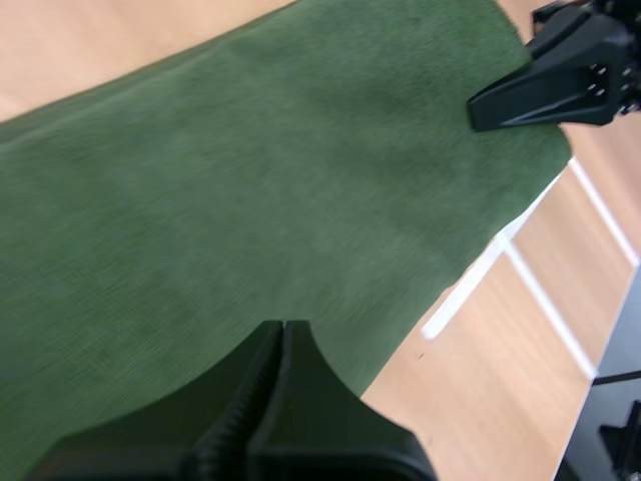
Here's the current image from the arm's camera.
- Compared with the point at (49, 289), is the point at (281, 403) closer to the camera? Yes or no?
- Yes.
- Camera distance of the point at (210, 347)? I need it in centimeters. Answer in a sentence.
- The camera is 17.6 cm from the point at (210, 347).
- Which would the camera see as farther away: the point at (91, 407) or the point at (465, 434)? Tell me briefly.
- the point at (465, 434)
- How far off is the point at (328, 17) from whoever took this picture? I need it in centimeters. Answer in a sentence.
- It's 23.8 cm away.
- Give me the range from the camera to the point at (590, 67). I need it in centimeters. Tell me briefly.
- 19.8 cm or so.
